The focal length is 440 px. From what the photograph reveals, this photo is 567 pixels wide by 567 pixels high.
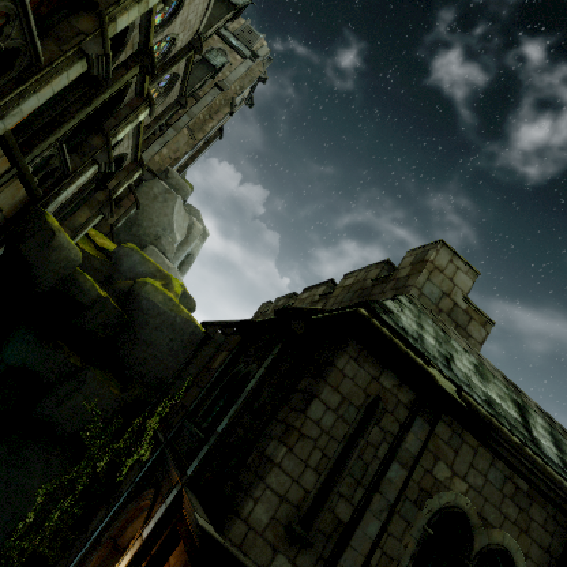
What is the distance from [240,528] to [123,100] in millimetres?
13601

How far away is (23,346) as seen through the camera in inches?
697

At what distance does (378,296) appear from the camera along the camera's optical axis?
39.2 feet

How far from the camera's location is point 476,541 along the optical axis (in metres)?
8.37

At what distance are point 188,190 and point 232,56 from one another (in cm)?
1257

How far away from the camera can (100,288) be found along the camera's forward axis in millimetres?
19003

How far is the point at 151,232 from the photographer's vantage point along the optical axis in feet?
93.5

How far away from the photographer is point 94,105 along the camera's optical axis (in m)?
12.3

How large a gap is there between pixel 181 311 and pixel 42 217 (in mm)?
8321

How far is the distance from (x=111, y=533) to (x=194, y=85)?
26860mm

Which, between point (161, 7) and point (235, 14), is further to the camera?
point (235, 14)

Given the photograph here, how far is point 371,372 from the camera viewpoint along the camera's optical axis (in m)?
8.32

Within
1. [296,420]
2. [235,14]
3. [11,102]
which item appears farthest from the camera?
[235,14]

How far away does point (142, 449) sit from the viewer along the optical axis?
1519 centimetres

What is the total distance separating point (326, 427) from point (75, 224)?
16.5 m

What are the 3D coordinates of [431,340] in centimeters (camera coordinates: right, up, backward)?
(303, -110, -960)

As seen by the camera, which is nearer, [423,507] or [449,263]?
[423,507]

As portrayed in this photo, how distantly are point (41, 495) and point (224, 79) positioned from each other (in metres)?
30.6

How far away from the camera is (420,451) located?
27.2ft

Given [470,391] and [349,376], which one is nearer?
[349,376]

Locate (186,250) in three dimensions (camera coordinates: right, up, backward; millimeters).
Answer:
(-7910, 2813, -34471)

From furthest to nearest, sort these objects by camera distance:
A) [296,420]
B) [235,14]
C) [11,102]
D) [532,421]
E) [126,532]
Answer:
1. [235,14]
2. [126,532]
3. [532,421]
4. [11,102]
5. [296,420]

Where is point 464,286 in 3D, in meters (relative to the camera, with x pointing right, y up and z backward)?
(4.36, 0.00, -11.17)
